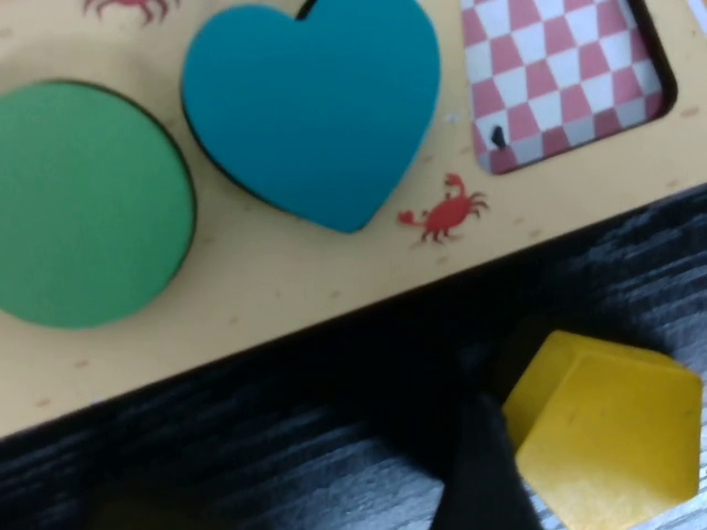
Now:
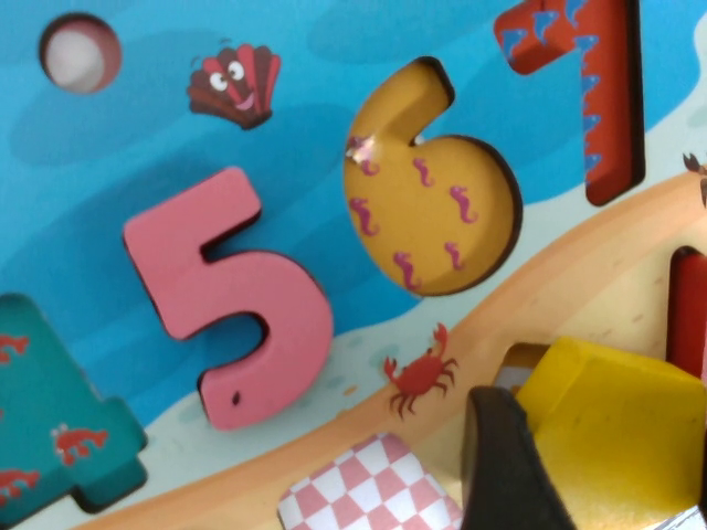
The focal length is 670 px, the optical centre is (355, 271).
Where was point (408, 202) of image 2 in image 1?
out of view
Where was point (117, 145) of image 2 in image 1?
out of view
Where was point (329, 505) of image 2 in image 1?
out of view
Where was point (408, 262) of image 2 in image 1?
out of view
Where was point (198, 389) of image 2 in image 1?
out of view
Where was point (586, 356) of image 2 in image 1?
moved
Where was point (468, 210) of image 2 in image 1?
out of view
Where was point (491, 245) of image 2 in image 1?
out of view
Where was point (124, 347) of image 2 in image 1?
out of view
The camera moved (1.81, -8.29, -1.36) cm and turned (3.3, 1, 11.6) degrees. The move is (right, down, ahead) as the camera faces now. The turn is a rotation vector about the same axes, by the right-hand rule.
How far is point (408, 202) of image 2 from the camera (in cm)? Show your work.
Match in image 1: out of view, so can't triangulate
Depth ~ 11.8 cm
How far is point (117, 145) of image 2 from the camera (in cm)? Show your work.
Match in image 1: out of view, so can't triangulate
Depth ~ 10.6 cm
